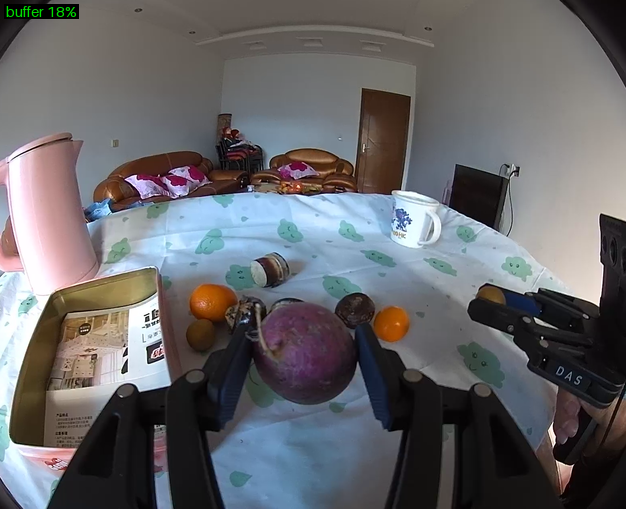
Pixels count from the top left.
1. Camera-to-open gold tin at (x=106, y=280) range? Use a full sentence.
The camera sees the open gold tin at (x=106, y=280) at a depth of 19.9 centimeters.
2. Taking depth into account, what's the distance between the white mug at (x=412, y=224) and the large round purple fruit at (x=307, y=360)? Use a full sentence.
The direct distance between the white mug at (x=412, y=224) and the large round purple fruit at (x=307, y=360) works out to 40.7 centimeters.
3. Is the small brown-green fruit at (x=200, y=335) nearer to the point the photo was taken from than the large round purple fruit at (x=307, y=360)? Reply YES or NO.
NO
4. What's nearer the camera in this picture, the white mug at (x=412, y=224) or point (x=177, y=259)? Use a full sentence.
Of the two, the white mug at (x=412, y=224) and point (x=177, y=259), the one nearest the camera is point (x=177, y=259).
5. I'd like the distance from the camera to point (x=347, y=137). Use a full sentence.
In camera coordinates, point (x=347, y=137) has a depth of 395.7 centimeters.
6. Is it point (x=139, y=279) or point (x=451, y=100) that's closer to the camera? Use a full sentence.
Comparing how far point (x=139, y=279) and point (x=451, y=100) are from the camera, the nearer is point (x=139, y=279).
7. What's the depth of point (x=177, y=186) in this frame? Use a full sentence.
Point (x=177, y=186) lies at roughly 228.6 centimeters from the camera.
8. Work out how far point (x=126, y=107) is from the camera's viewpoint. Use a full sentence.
The image puts point (x=126, y=107) at a depth of 185.8 centimeters.
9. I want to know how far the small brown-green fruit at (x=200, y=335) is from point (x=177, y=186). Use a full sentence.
Going straight from the small brown-green fruit at (x=200, y=335) to point (x=177, y=186) covers 262.3 centimeters.
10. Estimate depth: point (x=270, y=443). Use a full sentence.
The scene depth at point (x=270, y=443) is 12.5 centimeters.
